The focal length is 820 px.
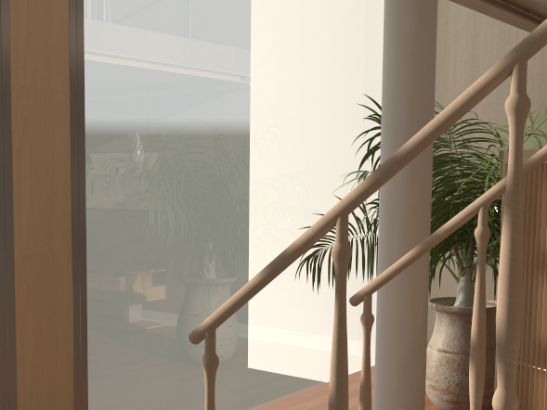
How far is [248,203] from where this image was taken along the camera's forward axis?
210 inches

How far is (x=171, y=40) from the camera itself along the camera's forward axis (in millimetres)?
4686

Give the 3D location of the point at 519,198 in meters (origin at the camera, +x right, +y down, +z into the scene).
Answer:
(0.52, -0.01, 1.82)

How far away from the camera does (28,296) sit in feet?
12.6

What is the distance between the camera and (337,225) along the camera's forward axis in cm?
207

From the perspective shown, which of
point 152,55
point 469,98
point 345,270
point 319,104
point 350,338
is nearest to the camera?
point 469,98

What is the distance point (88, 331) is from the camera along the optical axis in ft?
13.8

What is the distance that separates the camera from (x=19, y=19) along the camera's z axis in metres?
3.79

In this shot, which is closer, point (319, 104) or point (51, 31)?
point (51, 31)

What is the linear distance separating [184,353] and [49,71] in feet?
6.10

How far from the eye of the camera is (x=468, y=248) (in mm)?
5453

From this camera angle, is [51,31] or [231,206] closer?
[51,31]

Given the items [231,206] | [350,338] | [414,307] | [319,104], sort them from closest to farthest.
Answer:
1. [414,307]
2. [231,206]
3. [319,104]
4. [350,338]

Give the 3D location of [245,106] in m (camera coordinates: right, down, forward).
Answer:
(-0.18, -0.62, 5.28)

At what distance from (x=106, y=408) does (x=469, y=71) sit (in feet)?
12.9

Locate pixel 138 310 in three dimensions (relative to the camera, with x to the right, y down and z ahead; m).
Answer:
(-0.75, 0.59, 4.51)

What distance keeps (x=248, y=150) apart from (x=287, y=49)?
0.81 m

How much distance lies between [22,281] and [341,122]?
312cm

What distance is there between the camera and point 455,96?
6.68 metres

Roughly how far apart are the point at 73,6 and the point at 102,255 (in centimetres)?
127

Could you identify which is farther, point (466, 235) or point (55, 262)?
point (466, 235)

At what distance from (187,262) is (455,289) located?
8.91ft

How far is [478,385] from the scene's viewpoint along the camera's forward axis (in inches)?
112
